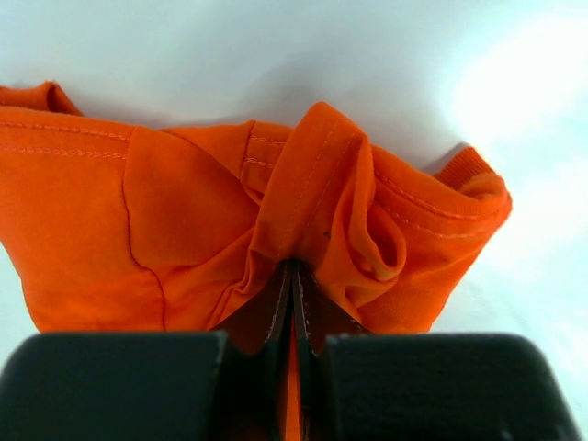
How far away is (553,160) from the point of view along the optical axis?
0.120 meters

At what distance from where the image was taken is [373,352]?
0.106ft

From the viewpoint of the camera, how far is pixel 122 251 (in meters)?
0.138

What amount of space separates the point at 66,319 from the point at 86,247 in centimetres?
3.8

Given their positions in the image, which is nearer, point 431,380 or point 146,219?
point 431,380

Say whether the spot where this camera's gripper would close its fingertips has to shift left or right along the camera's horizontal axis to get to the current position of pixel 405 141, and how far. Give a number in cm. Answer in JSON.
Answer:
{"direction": "right", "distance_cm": 4.1}

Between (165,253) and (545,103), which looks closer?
(545,103)

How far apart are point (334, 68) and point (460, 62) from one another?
4.1 cm

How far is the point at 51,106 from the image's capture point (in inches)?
5.56

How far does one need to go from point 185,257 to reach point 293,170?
54 mm

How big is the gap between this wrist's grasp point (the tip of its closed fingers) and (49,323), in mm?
106

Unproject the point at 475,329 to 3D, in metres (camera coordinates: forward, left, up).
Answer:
(0.151, -0.076, -0.043)

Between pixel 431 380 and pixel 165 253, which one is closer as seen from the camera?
pixel 431 380

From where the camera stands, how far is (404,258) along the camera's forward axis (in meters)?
0.120

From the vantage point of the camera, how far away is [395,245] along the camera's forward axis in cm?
12.1

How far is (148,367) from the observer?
0.104 ft

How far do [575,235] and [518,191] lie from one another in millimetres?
26

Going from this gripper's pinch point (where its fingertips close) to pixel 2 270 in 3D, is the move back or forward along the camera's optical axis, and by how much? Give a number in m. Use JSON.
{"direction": "forward", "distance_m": 0.067}

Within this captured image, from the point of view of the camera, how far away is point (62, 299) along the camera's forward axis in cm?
14.6

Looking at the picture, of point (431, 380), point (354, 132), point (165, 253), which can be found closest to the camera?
point (431, 380)

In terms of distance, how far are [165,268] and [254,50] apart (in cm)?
8.9

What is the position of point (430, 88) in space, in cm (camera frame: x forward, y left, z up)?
(12.2, -4.6, 4.7)

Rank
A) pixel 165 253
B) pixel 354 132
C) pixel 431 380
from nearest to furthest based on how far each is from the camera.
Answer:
1. pixel 431 380
2. pixel 354 132
3. pixel 165 253

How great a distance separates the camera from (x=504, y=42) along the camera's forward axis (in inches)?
4.39

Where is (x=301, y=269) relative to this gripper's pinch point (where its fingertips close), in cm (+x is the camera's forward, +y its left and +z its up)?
(-2.2, -0.4, 0.2)

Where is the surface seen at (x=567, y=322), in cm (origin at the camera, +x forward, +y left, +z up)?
(14.0, -10.6, -3.8)
